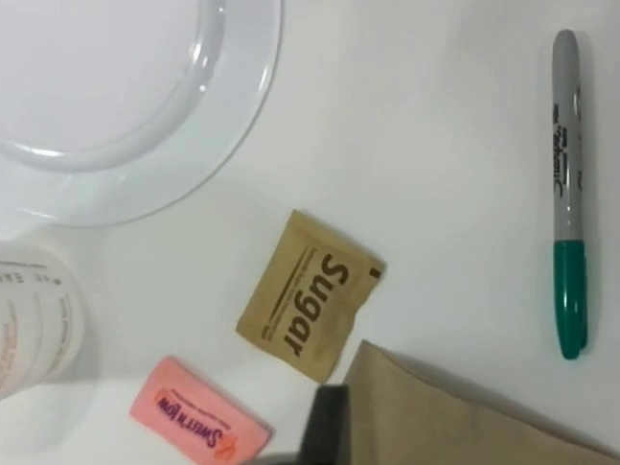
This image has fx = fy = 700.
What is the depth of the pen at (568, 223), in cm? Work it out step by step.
Real size ≈ 13.8 cm
Edges: (564, 30), (572, 358)
Size in the image = √((572 - 564)² + (358 - 30)²) = 328 px
Depth = focal length × real size / size in the image = 700 × 13.8 / 328 = 29.5 cm
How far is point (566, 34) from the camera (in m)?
0.292
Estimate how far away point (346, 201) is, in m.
0.316
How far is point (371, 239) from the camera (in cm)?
31.6
